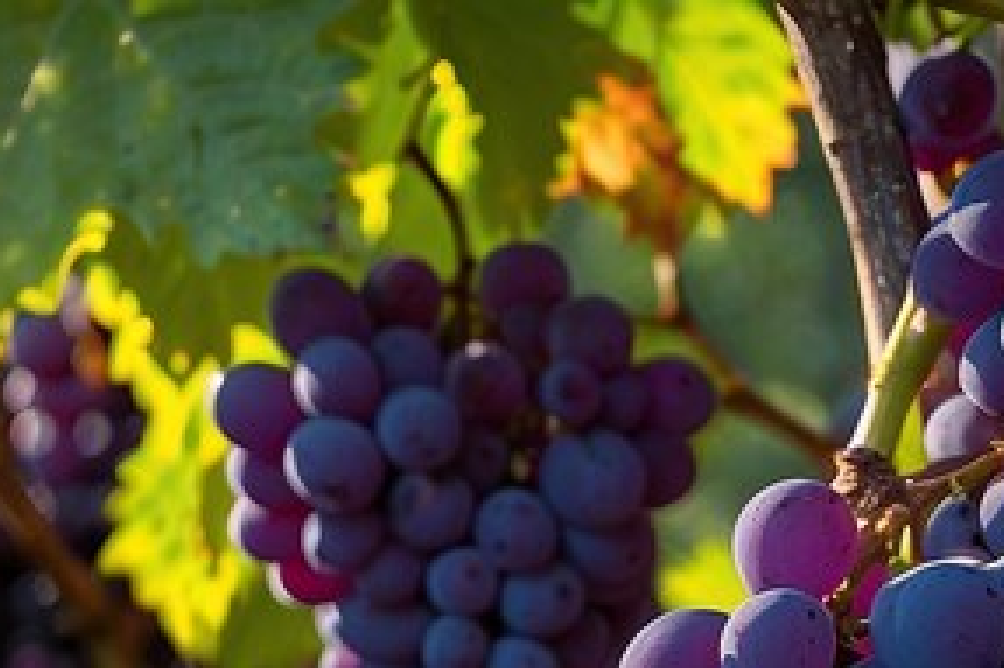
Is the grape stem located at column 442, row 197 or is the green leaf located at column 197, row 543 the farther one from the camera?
green leaf
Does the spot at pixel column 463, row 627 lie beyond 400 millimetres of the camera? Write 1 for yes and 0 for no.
1
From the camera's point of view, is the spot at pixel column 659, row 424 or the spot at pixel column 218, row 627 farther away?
spot at pixel column 218, row 627
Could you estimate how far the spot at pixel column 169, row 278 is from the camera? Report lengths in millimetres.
763
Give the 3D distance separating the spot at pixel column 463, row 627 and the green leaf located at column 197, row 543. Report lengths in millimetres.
198
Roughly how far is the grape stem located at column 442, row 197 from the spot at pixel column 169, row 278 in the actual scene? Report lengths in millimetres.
54
